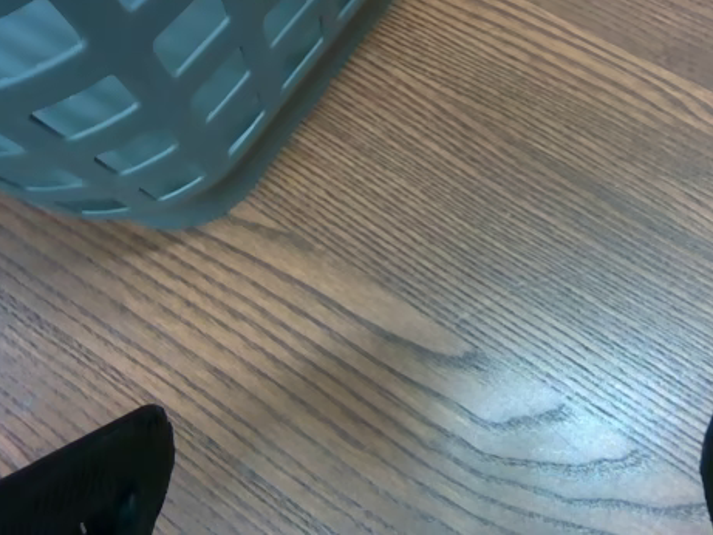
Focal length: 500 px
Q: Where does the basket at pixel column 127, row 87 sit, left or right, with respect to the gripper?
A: left
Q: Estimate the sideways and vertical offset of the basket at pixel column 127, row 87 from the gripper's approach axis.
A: Left by 68 millimetres, then up by 57 millimetres
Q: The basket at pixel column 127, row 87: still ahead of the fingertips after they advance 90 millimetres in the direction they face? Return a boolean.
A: False
